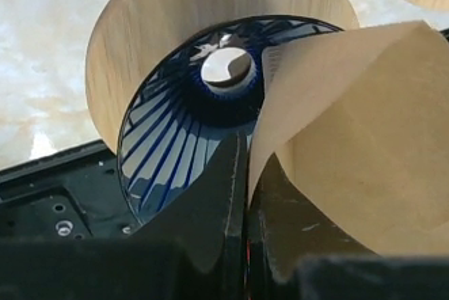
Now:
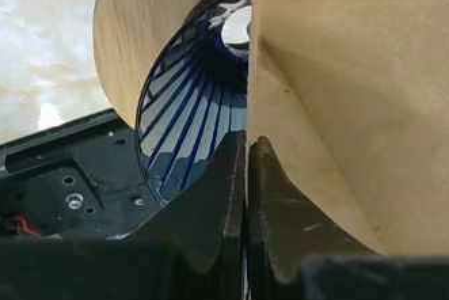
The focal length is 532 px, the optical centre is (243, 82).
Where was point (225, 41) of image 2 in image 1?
[205, 79]
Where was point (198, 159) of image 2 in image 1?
[174, 186]
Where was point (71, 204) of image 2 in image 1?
[60, 231]
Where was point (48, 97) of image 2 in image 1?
[42, 127]
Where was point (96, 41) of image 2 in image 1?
[88, 78]
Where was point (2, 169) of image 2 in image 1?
out of view
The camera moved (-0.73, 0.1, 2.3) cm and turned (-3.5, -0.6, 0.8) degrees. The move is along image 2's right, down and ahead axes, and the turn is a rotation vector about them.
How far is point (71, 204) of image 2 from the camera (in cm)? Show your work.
Same point in image 1: (60, 231)
Lens distortion: small
Corrected for the turn = (60, 231) rotated by (3.5, 0.6, -0.8) degrees = (71, 198)
Shift in y = 198 − 204 = -6 px, too small to triangulate
Depth ≈ 42.9 cm
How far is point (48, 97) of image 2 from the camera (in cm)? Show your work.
Same point in image 1: (42, 127)
Lens distortion: small
Corrected for the turn = (42, 127) rotated by (3.5, 0.6, -0.8) degrees = (49, 97)
Shift in x = 49 − 48 = 1 px, too small to triangulate
Depth ≈ 37.1 cm
